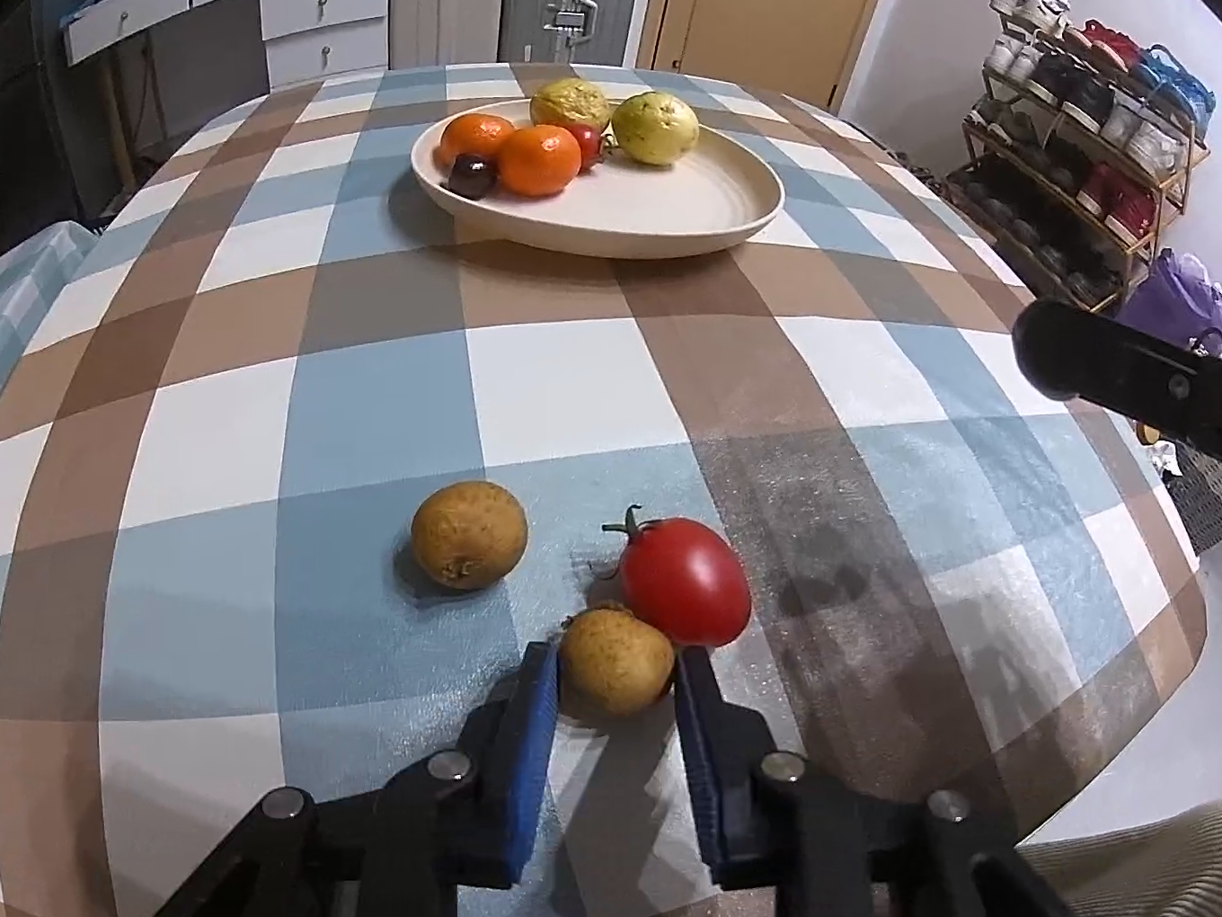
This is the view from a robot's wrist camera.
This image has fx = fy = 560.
<question>Let's figure out how wide the small brown fruit is. Use cm. Digits only.</question>
<answer>2.6</answer>
<question>Distance, the red tomato at (686, 580) to the small brown fruit at (617, 661) (cm)? Digits only.</question>
<answer>2.5</answer>
